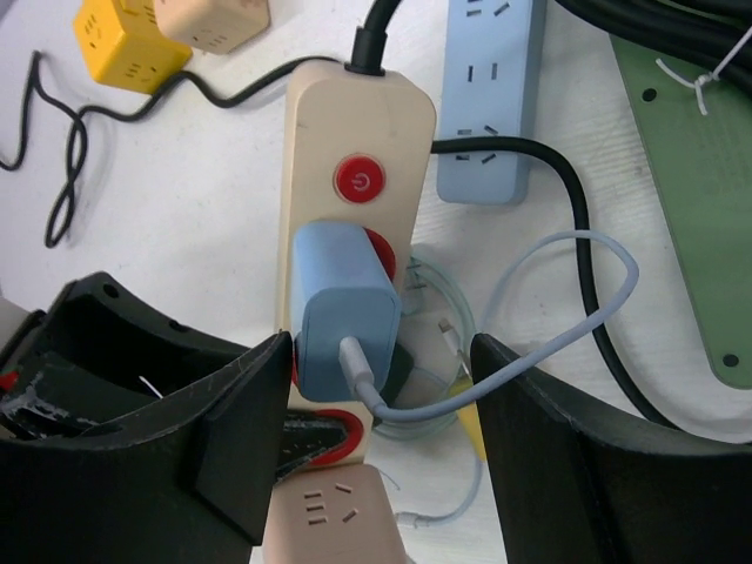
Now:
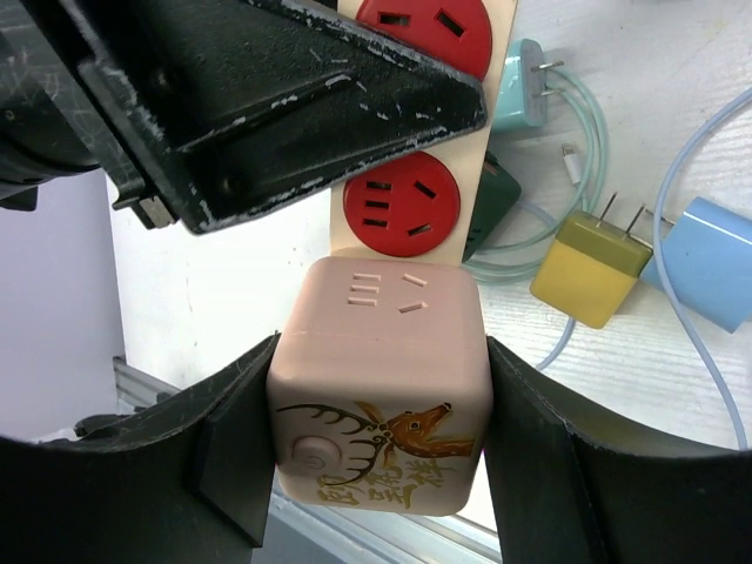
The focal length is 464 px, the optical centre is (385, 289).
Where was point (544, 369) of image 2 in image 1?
[464, 510]
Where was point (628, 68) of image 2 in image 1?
[475, 262]
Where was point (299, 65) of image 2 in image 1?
hidden
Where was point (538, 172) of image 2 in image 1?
[424, 343]
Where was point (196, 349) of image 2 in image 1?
hidden
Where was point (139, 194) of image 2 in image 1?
moved
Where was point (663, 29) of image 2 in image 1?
[493, 235]
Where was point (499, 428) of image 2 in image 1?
on the gripper
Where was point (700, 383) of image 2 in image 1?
hidden
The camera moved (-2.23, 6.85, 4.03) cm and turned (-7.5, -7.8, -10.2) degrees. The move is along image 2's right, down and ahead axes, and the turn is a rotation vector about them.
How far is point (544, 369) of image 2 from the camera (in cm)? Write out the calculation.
Same point in image 1: (464, 510)
Lens distortion: small
With the camera's turn undone = (464, 510) rotated by (7.5, 7.8, 10.2) degrees = (490, 460)
Parallax in y = 460 - 369 = 91 px
Pixels from centre = 460 - 289 = 171 px
Depth = (focal length · move down - pixels from centre · move ahead) / parallax = (464 · 6.85 - 171 · 4.03) / 91 = (3178.4 - 689.13) / 91 = 2489.27 / 91 = 27.4 cm
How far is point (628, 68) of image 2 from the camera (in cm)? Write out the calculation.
Same point in image 1: (475, 262)
Lens distortion: small
With the camera's turn undone = (475, 262) rotated by (7.5, 7.8, 10.2) degrees = (553, 221)
Parallax in y = 221 - 68 = 153 px
Pixels from centre = 221 - 289 = -68 px
Depth = (focal length · move down - pixels from centre · move ahead) / parallax = (464 · 6.85 - (-68) · 4.03) / 153 = (3178.4 - (-274.04)) / 153 = 3452.44 / 153 = 22.6 cm
